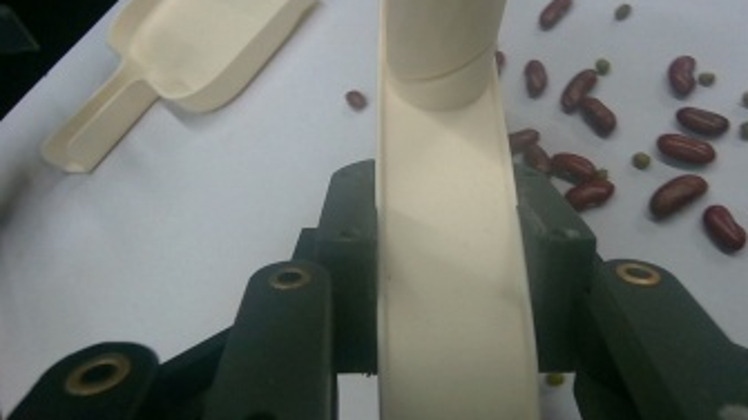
Please report the distance between the lens and the cream dustpan.
Answer: Approximately 0.335 m.
How long do you think the handle at column 74, row 148 is?
Answer: Approximately 0.081 m.
If I'm looking through this camera, how far away is the handle at column 74, row 148?
Answer: Approximately 0.300 m.
